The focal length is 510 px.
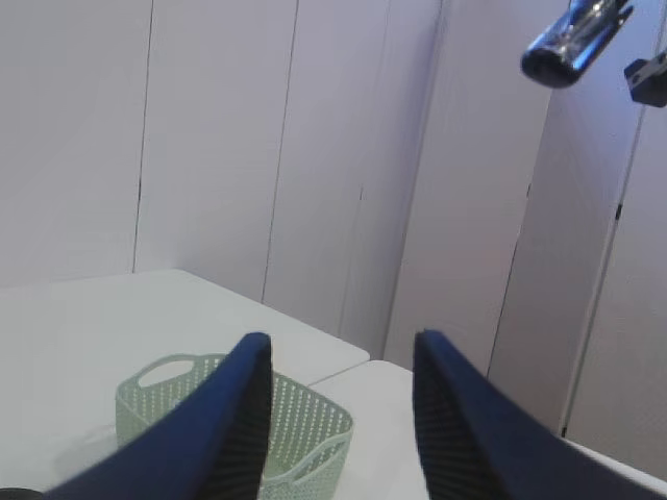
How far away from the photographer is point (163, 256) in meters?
1.200

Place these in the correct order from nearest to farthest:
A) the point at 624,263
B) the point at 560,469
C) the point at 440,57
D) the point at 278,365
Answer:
1. the point at 560,469
2. the point at 278,365
3. the point at 624,263
4. the point at 440,57

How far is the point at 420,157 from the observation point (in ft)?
6.178

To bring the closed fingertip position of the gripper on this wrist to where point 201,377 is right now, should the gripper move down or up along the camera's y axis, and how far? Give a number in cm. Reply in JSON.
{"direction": "down", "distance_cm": 13.2}

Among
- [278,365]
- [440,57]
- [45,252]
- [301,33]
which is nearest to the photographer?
[278,365]

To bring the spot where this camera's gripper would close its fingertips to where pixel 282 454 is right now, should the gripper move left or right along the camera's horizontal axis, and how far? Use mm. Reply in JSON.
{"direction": "left", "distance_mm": 56}

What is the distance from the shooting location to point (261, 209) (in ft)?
4.549

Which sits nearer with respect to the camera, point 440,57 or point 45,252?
point 45,252

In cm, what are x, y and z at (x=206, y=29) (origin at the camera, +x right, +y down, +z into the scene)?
(-26.9, -43.1, 109.6)

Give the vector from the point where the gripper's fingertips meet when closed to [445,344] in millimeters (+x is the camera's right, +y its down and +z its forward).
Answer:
(21, -8, -13)

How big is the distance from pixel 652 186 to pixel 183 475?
163.0 cm

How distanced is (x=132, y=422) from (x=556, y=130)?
153.9cm

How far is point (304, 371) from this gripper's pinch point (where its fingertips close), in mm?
688

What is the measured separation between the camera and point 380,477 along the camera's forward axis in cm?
55.2

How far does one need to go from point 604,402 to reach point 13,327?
5.045ft

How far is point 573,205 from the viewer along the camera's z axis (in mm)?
1593

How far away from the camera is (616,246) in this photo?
1.490 meters

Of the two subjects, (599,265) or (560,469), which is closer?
(560,469)

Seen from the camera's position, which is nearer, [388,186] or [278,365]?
[278,365]

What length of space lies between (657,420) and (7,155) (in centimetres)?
171.2

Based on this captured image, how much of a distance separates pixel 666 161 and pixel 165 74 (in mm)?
1299

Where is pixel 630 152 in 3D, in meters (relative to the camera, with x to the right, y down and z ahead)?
(0.839, -0.227, 1.466)

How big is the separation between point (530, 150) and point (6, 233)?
146.2 centimetres

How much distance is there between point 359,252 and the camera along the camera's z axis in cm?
178.9

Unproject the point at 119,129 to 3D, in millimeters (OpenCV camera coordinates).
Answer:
(-428, -206, 1032)

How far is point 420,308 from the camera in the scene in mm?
1982

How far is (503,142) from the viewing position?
171.5cm
